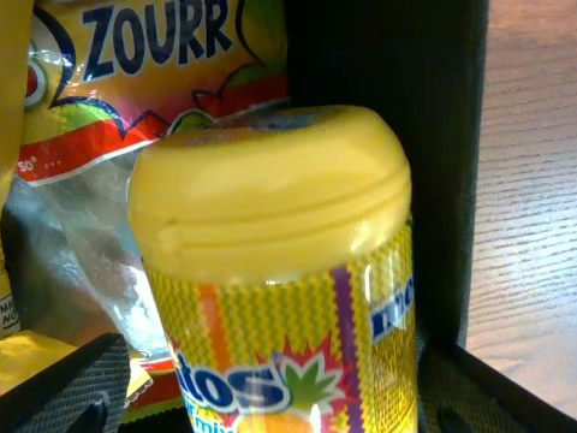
Question: Tell me how far into the scene pixel column 203, row 278 sits, measured from the camera. (Unit: centimeters) Answer in JSON.
Answer: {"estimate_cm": 6.5}

Question: I'd like to know the distance between pixel column 510, row 303 and pixel column 200, row 374. (Unit: centimeters) Answer in JSON.
Answer: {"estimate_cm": 19.8}

Question: For this image, is pixel column 510, row 303 less than 29 cm away from the camera? Answer in JSON.
Answer: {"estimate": true}

Question: What's the spatial distance between pixel column 511, row 149 and pixel column 203, row 278? (Unit: centimeters) Answer in JSON.
Answer: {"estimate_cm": 15.7}

